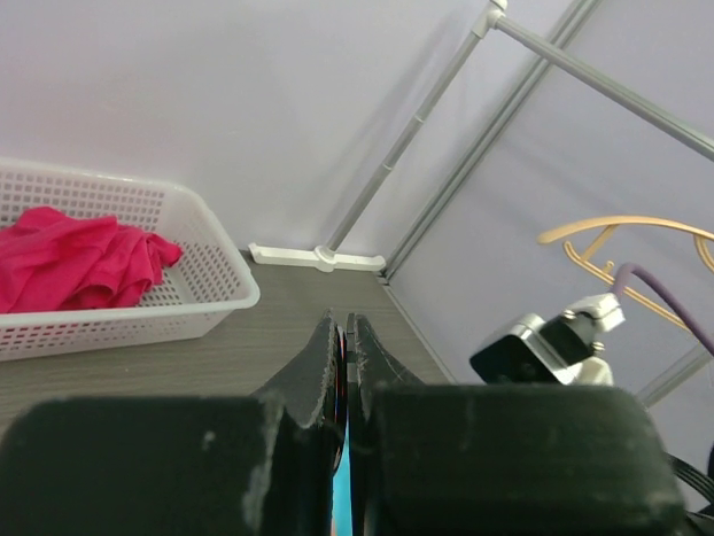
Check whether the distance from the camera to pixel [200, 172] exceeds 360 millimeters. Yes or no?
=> Yes
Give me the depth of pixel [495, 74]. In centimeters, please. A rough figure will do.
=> 88 centimeters
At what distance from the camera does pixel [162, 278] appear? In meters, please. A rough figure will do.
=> 0.67 meters
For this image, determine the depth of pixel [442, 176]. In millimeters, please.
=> 1013 millimeters
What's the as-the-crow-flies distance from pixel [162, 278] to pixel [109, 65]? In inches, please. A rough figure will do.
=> 11 inches
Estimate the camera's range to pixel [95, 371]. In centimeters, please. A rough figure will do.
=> 50 centimeters
